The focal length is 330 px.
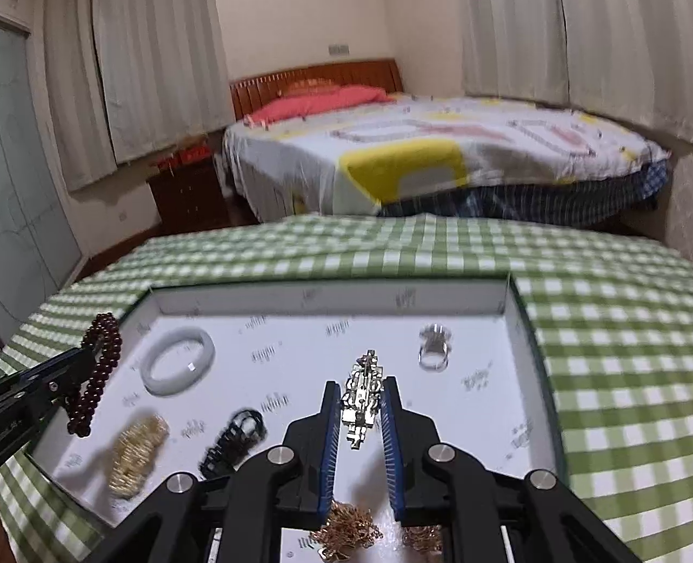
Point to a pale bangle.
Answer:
[179, 361]

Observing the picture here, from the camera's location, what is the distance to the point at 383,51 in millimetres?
2343

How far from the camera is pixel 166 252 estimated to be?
0.448 metres

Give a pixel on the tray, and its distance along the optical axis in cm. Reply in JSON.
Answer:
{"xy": [537, 349], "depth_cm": 15.5}

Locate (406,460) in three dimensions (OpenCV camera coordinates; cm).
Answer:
(1.5, 4.4, 7.3)

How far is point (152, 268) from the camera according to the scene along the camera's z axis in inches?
16.53

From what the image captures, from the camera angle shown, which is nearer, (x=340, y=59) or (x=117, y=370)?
(x=117, y=370)

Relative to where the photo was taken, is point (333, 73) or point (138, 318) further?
point (333, 73)

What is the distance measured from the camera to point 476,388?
0.181 meters

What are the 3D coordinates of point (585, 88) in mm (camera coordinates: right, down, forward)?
(1094, -946, 1053)

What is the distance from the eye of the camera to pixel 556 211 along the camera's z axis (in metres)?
0.662

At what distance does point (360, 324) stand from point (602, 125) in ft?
4.483

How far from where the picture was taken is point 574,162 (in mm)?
636

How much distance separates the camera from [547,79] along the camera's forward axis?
3.891ft

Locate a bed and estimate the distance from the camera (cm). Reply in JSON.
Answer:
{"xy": [449, 156], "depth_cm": 50.3}

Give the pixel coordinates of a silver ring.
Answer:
(435, 347)

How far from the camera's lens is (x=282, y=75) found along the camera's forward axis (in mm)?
2113

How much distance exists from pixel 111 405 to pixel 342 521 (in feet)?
0.704

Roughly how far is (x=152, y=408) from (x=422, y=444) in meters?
0.214

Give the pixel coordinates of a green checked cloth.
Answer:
(639, 398)

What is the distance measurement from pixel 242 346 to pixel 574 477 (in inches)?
9.56

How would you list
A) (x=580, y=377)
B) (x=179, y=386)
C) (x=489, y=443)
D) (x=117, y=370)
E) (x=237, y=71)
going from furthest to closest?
(x=237, y=71) > (x=117, y=370) > (x=179, y=386) > (x=580, y=377) > (x=489, y=443)
